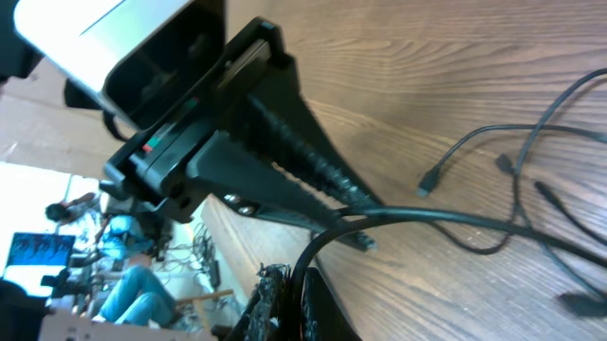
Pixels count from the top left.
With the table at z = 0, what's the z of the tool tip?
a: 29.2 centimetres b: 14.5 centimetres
a
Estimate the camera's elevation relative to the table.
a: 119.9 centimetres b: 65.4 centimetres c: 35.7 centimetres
c
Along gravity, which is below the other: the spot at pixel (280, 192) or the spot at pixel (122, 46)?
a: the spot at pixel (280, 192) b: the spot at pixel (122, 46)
a
